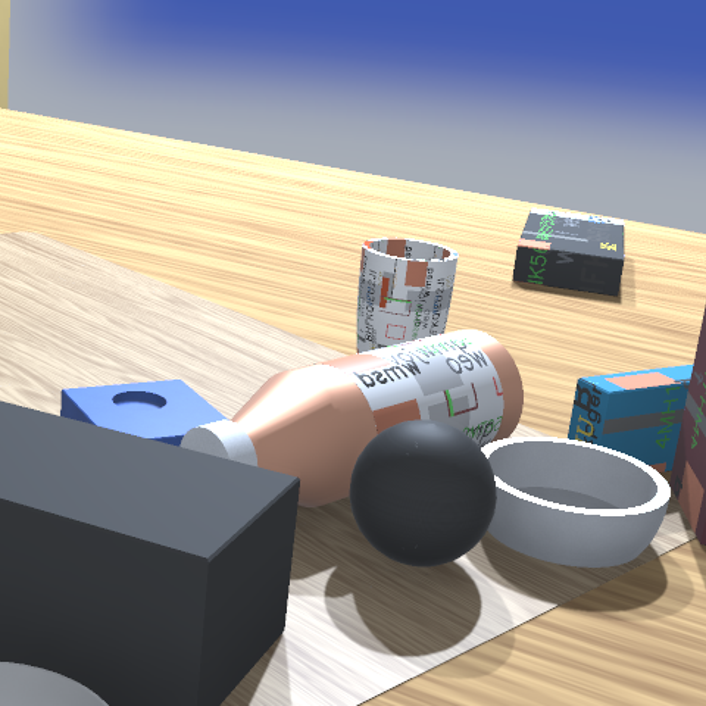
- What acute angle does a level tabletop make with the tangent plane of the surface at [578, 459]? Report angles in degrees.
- 85°
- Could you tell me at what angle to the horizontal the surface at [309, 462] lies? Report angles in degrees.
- 87°
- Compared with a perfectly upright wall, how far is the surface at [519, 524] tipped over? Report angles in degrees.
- 11°
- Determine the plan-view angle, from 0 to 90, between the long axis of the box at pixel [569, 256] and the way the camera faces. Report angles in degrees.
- 9°
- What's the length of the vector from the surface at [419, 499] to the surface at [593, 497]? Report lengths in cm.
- 12.4 cm
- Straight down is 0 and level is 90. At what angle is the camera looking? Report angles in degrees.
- 72°
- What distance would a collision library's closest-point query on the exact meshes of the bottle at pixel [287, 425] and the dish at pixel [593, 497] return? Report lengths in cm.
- 1.3 cm
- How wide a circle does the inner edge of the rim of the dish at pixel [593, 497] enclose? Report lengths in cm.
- 6.6 cm
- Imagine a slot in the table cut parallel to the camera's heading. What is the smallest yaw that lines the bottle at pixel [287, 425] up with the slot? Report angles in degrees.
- 41°
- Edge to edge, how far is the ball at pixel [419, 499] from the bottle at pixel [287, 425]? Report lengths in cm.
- 0.6 cm
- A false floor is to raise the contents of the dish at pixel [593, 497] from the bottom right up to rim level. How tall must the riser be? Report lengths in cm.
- 2.0 cm
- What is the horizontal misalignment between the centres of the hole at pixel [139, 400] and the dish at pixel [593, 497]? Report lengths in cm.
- 18.4 cm
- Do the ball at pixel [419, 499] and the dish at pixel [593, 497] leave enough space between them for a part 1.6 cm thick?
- no
